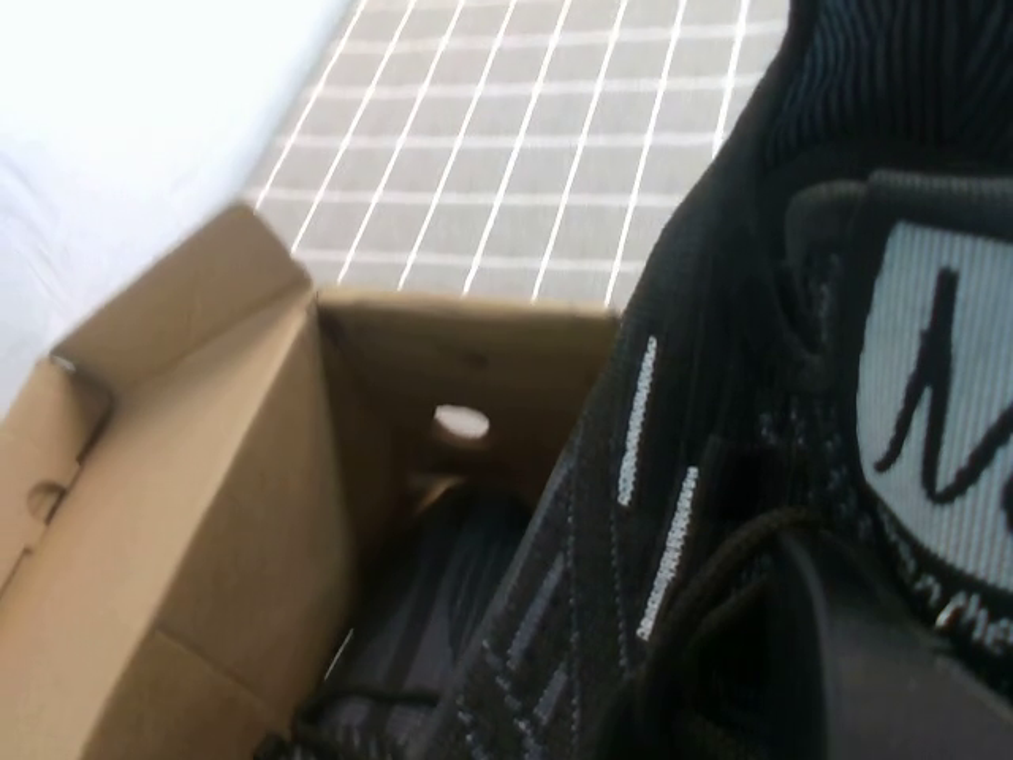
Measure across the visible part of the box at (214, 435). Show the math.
Physical span ≈ 17.2 cm
Edges: (99, 310), (357, 589)
Span in the image = √((357 - 99)² + (589 - 310)²) = 380 px
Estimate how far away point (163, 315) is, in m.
0.417
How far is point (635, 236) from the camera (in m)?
0.511
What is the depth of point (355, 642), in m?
0.348
